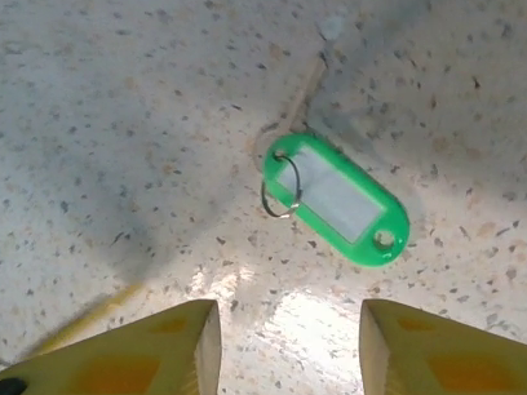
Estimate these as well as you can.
Question: I need to line up with the green key. How far sideways?
Answer: Right: 1.5 centimeters.

Question: What depth would a depth sensor at the camera report for the green key?
Answer: 14.9 centimeters.

